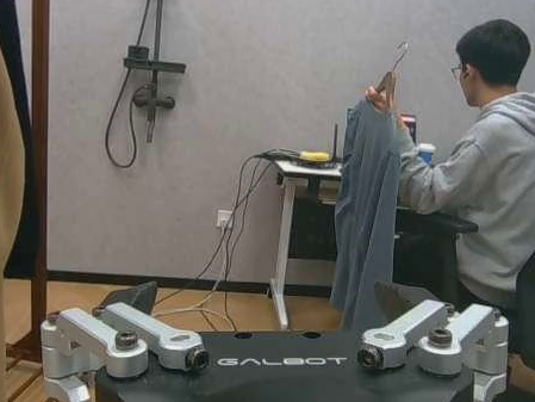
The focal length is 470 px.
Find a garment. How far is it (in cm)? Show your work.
Location: (498, 181)
Edges: (469, 289), (488, 103)
Span in the image = sqrt((488 - 469)^2 + (289 - 103)^2) = 187 px
Physical span ≈ 55.1 cm
Depth = focal length * physical span / span in the image = 470 * 55.1 / 187 = 138.5 cm
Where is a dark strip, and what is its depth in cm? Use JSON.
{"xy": [175, 280], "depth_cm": 242.6}
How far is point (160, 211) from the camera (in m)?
2.359
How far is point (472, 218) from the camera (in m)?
1.396
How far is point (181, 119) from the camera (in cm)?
228.3
